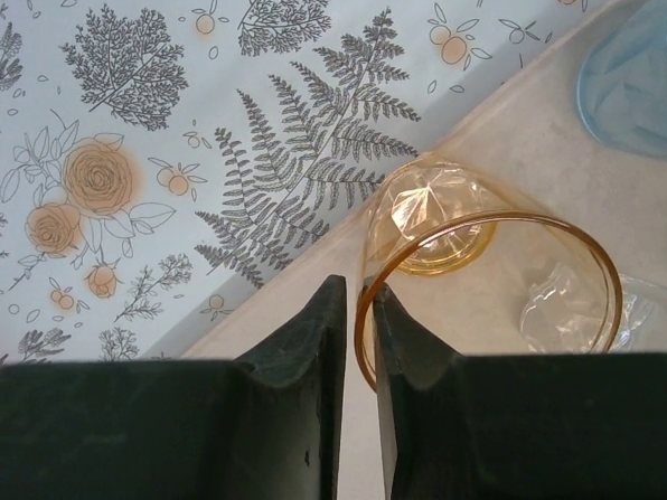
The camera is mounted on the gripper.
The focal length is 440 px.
<question>how far sideways is the orange tumbler seen at (431, 226) from the tool tip</question>
<answer>right 1.4 inches</answer>
<question>Give me the depth of the orange tumbler seen at (431, 226).</question>
<answer>8.4 inches</answer>
